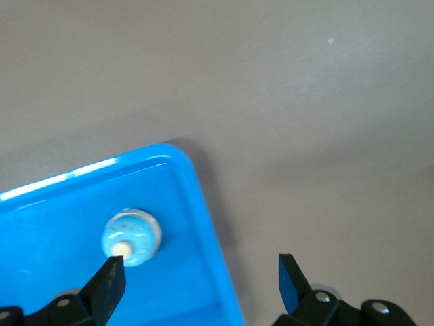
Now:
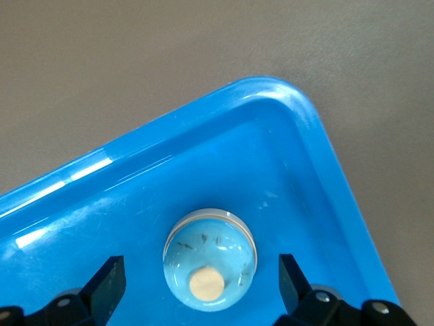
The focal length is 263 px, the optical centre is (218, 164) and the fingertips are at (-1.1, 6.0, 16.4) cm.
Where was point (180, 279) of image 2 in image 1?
[108, 245]
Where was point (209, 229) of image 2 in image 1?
[128, 222]
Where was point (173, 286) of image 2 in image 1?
[104, 247]
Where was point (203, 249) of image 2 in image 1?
[123, 232]
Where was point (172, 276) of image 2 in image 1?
[104, 242]
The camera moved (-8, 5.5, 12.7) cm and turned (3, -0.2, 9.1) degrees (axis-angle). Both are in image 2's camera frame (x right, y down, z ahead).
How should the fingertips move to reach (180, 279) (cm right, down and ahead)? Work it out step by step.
Same point in image 1: (108, 245)
Lens distortion: small
Corrected for the turn = (108, 245) rotated by (-3, 0.2, -9.1) degrees = (122, 277)
Parallax in x = 122 - 180 = -58 px
Pixels from centre = 122 - 218 = -96 px
Depth = (focal length · move right - pixels from centre · move ahead) / parallax = (263 · (-8) - (-96) · 12.7) / (-58) = (-2104 - (-1219.2)) / (-58) = -884.8 / (-58) = 15.3 cm
Right of the camera = (x - centre x) · depth / focal length = (180 - 218) · 15.3 / 263 = -2.2 cm
Down from the camera = (y - centre y) · depth / focal length = (279 - 164) · 15.3 / 263 = 6.7 cm
From the fingertips = (right, down, depth) - fingertips = (-2.2, 6.7, 15.3) - (-1.1, 6.0, 16.4) = (-1.1, 0.7, -1.1) cm
Between the fingers? yes
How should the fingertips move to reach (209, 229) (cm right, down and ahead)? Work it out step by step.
Same point in image 1: (128, 222)
Lens distortion: small
Corrected for the turn = (128, 222) rotated by (-3, 0.2, -9.1) degrees = (139, 250)
Parallax in x = 139 - 209 = -70 px
Pixels from centre = 139 - 218 = -79 px
Depth = (focal length · move right - pixels from centre · move ahead) / parallax = (263 · (-8) - (-79) · 12.7) / (-70) = (-2104 - (-1003.3)) / (-70) = -1100.7 / (-70) = 15.7 cm
Right of the camera = (x - centre x) · depth / focal length = (209 - 218) · 15.7 / 263 = -0.5 cm
Down from the camera = (y - centre y) · depth / focal length = (229 - 164) · 15.7 / 263 = 3.9 cm
From the fingertips = (right, down, depth) - fingertips = (-0.5, 3.9, 15.7) - (-1.1, 6.0, 16.4) = (0.6, -2.1, -0.7) cm
Between the fingers? no
